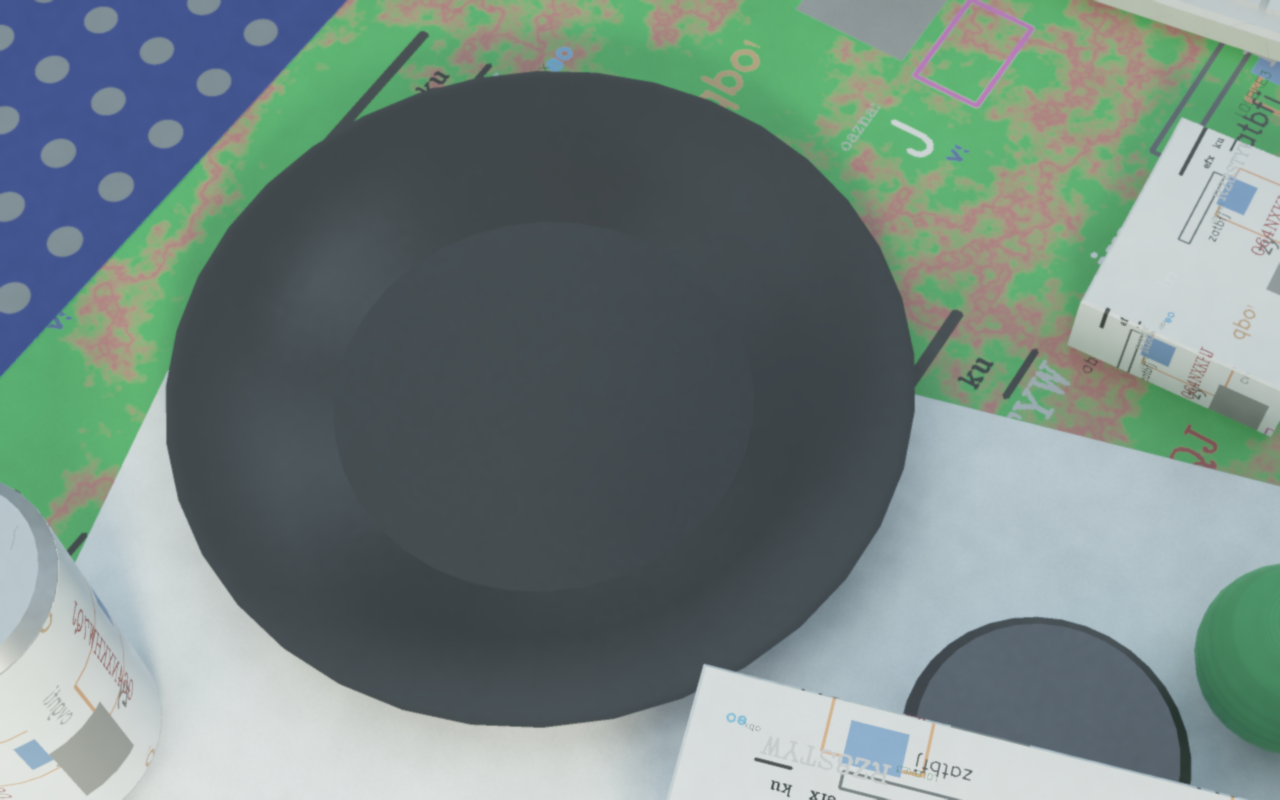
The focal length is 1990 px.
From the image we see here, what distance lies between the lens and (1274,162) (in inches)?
26.86

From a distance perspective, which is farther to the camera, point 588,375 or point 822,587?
point 588,375

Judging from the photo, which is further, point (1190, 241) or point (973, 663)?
point (1190, 241)

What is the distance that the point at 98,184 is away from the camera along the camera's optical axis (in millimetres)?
1490

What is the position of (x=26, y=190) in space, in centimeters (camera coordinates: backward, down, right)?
(-149.0, -15.7, -46.0)

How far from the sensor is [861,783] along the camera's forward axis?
46.0 cm

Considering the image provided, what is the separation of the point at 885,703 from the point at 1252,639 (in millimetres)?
114

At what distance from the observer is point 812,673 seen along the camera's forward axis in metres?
0.63

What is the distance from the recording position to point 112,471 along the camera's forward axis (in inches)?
26.45

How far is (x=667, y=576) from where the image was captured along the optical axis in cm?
64.0

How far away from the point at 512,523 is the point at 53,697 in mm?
168

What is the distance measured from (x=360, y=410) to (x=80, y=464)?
96 millimetres

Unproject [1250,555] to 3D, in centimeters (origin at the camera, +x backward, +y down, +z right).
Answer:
(-64.4, 5.0, 19.8)

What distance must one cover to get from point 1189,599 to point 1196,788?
0.19 meters

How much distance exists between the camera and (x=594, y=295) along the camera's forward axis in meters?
0.69

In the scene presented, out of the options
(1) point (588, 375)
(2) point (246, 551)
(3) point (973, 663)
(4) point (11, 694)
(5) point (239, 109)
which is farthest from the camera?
(5) point (239, 109)

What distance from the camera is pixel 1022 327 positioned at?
0.69m
